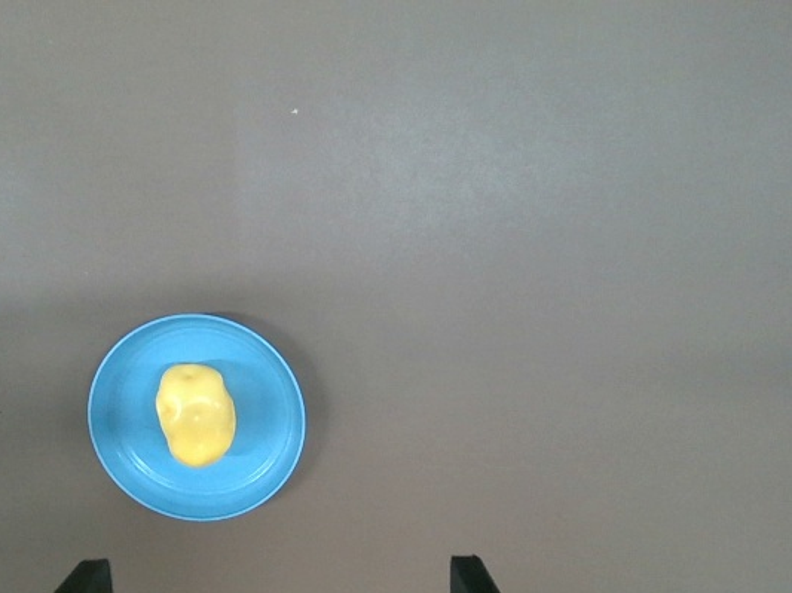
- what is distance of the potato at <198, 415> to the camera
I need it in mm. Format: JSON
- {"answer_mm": 492}
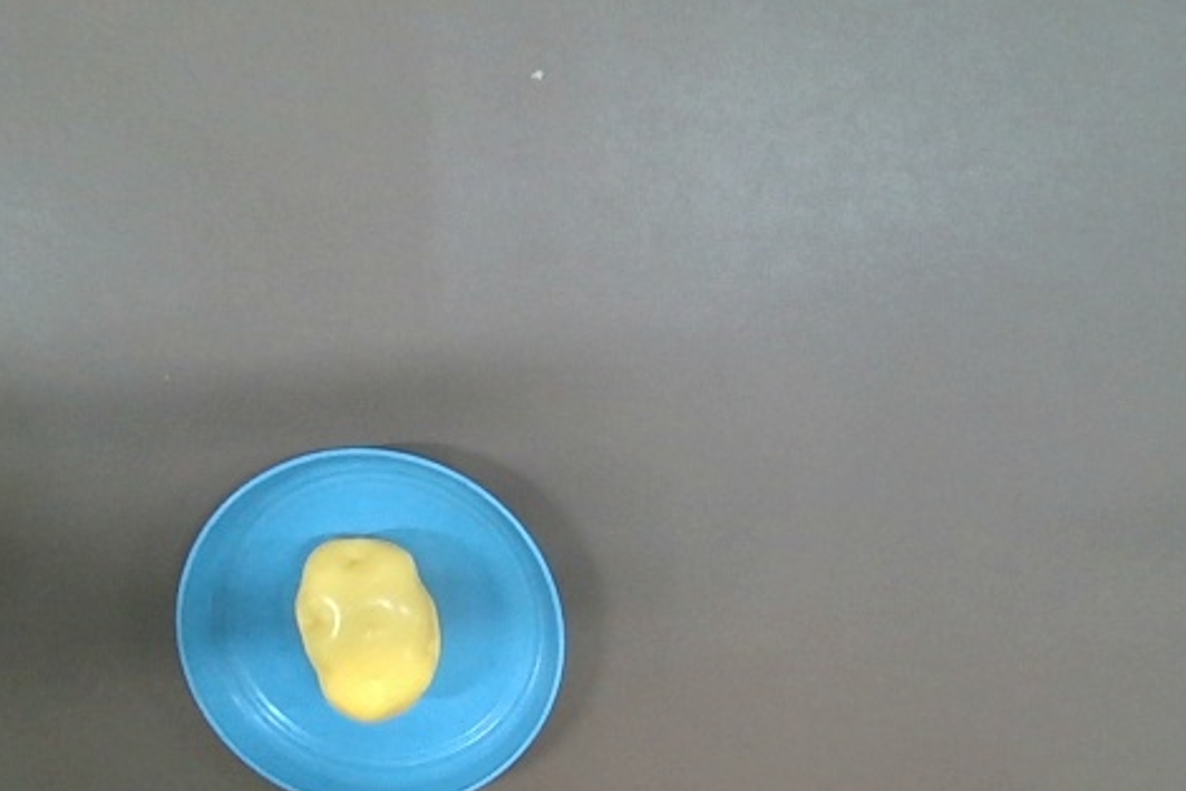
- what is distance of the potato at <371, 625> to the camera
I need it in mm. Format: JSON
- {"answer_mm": 464}
